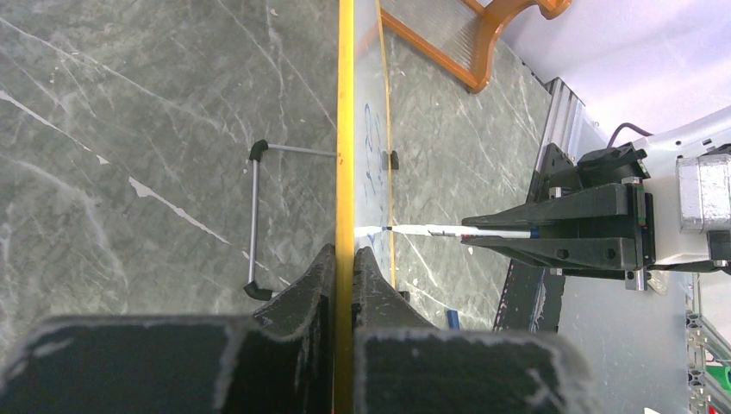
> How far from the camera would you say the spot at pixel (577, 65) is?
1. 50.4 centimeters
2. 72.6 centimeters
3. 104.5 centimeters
2
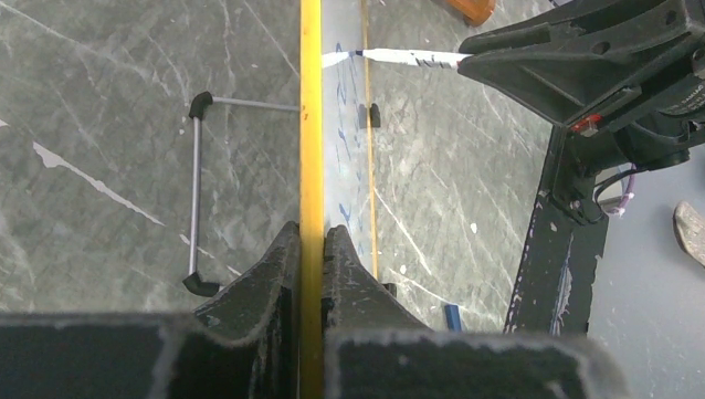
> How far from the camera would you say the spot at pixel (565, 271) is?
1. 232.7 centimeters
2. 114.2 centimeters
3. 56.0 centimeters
3
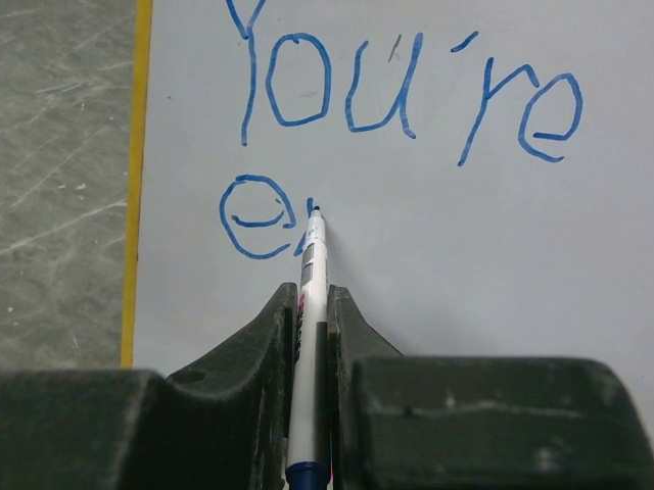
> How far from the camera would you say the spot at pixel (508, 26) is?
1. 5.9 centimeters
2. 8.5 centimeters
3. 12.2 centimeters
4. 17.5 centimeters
4
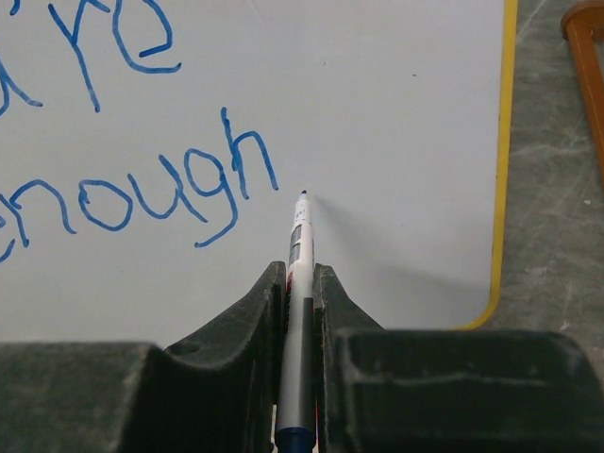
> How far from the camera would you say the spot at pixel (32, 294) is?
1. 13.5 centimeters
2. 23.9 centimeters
2
